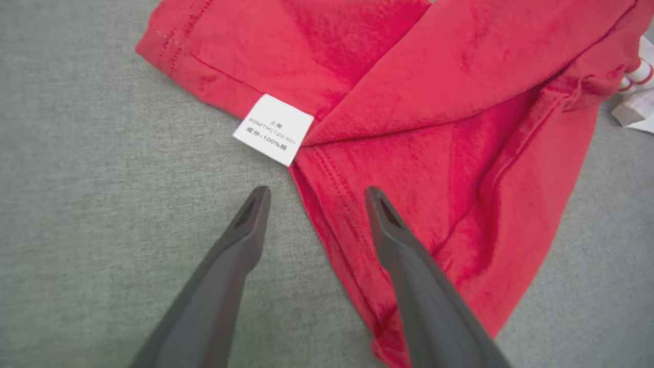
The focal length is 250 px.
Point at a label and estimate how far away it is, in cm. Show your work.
Pixel: (273, 129)
Opposite edges: (247, 115), (301, 142)
Apparent size = √((301 − 247)² + (142 − 115)²) = 60 px
Actual size ≈ 2.6 cm
Depth = focal length × actual size ÷ apparent size = 250 × 2.6 ÷ 60 = 10.8 cm
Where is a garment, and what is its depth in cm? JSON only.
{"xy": [434, 128], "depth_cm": 13.5}
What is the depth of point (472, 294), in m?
0.11
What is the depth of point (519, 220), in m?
0.12
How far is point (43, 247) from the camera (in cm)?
9.5
